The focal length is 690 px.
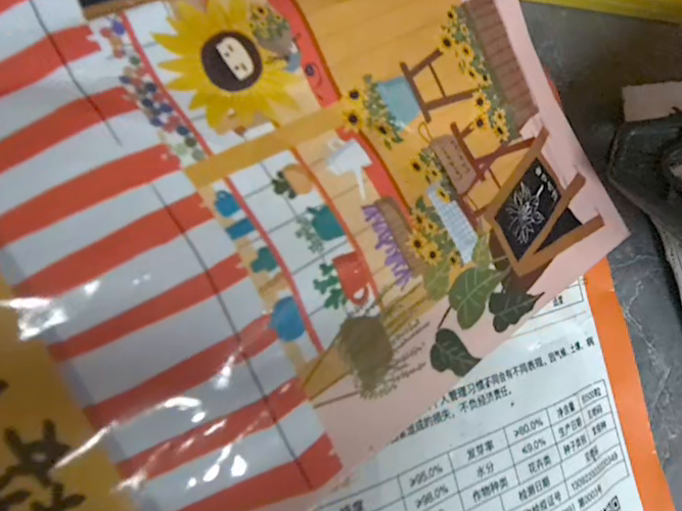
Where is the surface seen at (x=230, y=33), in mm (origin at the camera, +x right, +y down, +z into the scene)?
(-19, -39, 139)

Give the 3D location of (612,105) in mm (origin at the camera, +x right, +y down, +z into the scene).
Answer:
(89, -46, 210)

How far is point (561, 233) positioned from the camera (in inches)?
6.71

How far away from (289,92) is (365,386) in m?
0.06

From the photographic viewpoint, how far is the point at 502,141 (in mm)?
165

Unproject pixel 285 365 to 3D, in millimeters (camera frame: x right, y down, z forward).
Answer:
(-8, 19, 131)

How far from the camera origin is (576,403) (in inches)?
6.70

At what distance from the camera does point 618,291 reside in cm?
19.2

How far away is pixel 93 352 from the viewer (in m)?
0.12

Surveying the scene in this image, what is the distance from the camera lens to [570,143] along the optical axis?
0.18 m

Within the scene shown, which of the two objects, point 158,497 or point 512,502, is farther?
point 512,502

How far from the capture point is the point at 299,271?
0.442 feet

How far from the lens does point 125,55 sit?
0.13 m

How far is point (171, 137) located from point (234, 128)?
0.01 metres

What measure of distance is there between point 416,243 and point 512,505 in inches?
2.42

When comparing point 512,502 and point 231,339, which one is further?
point 512,502

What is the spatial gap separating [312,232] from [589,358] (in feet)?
0.28

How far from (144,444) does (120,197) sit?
0.124ft

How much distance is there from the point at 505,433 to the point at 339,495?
44 millimetres

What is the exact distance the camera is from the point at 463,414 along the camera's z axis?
0.15 m
